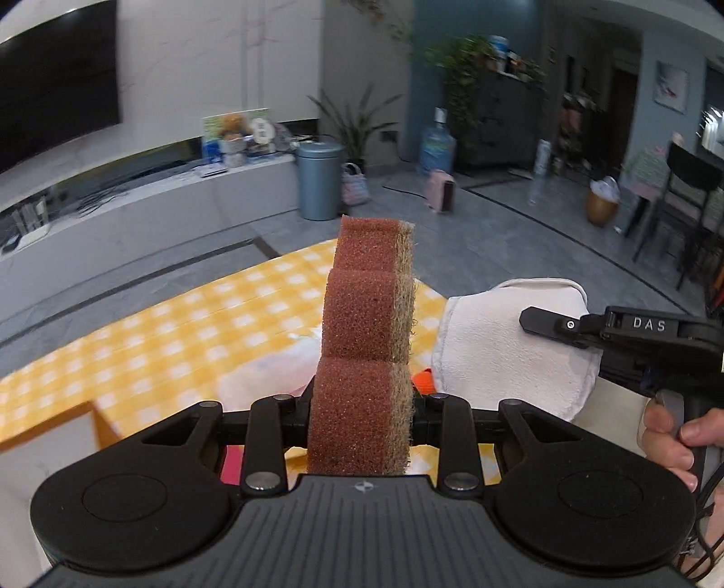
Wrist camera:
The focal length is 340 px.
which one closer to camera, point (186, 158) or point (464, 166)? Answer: point (186, 158)
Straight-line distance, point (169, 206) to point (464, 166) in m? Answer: roughly 2.26 m
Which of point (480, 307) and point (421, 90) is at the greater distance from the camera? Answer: point (421, 90)
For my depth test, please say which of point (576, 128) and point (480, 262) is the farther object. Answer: point (576, 128)
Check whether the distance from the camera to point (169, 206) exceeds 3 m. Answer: no
